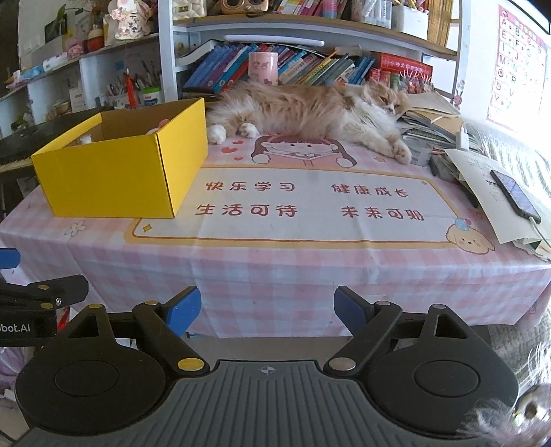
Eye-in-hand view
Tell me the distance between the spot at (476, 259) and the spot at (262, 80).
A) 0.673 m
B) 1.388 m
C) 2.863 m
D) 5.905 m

A

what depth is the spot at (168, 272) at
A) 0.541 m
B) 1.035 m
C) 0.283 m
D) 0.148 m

C

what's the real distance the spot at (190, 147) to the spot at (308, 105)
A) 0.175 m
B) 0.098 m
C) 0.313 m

C

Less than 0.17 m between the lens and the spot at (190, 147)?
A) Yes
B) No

B

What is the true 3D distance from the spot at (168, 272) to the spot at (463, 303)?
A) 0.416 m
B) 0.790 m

A

